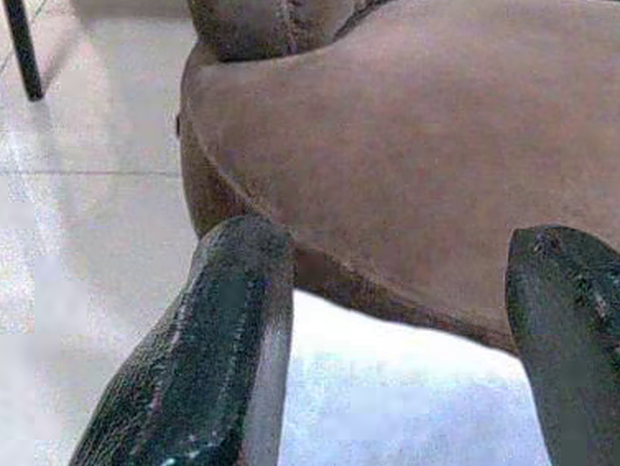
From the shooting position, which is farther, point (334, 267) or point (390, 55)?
point (390, 55)

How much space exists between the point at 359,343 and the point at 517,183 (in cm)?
15.8

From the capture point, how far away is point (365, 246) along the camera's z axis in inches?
16.96

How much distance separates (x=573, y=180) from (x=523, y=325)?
374mm

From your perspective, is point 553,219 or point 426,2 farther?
point 426,2

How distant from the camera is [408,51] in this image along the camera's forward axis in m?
0.565

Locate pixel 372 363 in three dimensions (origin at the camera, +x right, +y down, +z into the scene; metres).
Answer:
(0.034, 0.071, 0.368)

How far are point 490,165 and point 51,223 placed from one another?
687 mm

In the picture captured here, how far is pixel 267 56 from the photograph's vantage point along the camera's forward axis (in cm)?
57.2

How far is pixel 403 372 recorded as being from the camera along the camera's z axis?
0.363 m

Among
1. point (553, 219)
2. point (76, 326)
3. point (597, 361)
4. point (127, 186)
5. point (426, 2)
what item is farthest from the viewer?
point (127, 186)

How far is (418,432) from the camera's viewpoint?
352mm

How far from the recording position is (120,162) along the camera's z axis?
40.92 inches

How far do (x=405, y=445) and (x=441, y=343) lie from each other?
0.059 metres

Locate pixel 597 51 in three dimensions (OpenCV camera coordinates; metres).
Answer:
(0.258, -0.162, 0.573)

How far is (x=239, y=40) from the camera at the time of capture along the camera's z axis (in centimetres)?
55.7

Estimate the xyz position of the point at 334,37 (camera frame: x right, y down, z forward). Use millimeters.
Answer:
(23, -184, 613)

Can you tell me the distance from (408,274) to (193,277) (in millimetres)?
346

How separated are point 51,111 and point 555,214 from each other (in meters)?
0.952

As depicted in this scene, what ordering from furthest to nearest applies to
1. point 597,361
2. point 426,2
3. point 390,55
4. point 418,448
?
1. point 426,2
2. point 390,55
3. point 418,448
4. point 597,361

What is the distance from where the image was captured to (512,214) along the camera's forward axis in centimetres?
42.3

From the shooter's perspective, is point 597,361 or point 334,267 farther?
point 334,267

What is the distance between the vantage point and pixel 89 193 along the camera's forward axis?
986 millimetres
